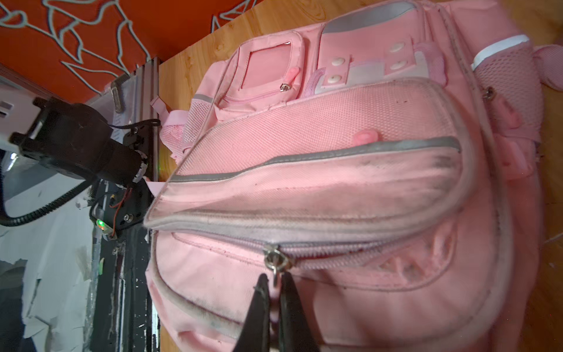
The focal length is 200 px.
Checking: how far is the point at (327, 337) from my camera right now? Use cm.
8.1
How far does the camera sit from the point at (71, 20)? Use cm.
42.2
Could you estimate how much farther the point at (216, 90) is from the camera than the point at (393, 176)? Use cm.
20.9
